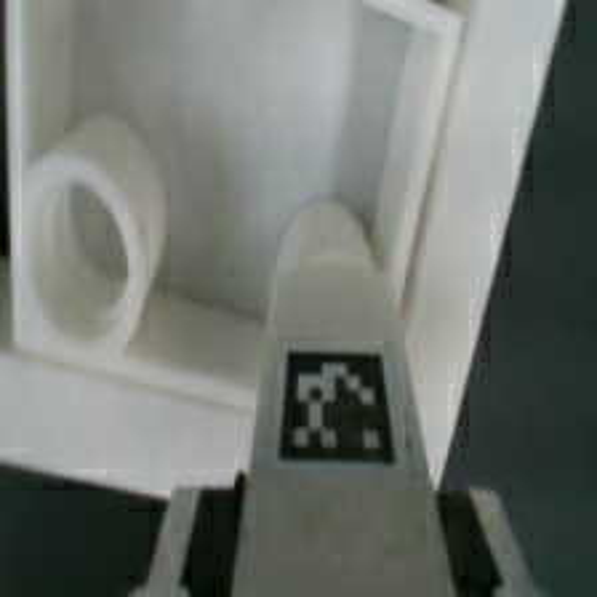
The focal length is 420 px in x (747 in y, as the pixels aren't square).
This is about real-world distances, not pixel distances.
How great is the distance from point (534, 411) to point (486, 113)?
3.48 inches

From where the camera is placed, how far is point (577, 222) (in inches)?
5.75

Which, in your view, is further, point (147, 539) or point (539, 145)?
point (147, 539)

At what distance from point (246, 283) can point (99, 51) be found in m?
0.058

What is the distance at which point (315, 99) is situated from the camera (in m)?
0.129

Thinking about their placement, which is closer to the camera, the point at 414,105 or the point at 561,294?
the point at 414,105

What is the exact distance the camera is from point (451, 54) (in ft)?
0.339

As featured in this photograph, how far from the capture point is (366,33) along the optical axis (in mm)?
126

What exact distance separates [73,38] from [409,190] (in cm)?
9.8

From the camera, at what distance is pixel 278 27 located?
0.124 meters

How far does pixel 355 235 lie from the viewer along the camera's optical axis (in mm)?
128

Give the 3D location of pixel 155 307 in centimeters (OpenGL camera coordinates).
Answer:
(-4.7, -0.3, -13.4)

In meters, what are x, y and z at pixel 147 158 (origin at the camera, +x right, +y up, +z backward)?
(-0.047, 0.023, -0.127)

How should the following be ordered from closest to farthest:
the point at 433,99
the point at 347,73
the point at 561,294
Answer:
the point at 433,99
the point at 347,73
the point at 561,294

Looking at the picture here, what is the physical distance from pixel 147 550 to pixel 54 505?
36 mm

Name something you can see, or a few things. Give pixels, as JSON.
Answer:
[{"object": "round ring", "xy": [94, 227]}]

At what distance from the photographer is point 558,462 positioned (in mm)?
171

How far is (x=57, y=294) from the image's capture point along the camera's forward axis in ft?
0.377
